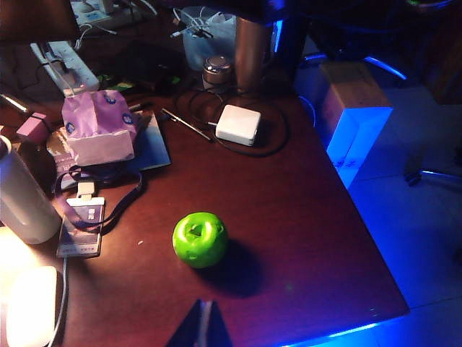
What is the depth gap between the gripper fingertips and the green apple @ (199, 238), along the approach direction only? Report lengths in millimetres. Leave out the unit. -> 296
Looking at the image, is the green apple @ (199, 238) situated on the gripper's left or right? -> left
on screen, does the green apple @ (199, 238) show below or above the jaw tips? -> above
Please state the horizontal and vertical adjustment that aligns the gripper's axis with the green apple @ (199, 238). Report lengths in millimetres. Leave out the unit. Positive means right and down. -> [-47, 225]
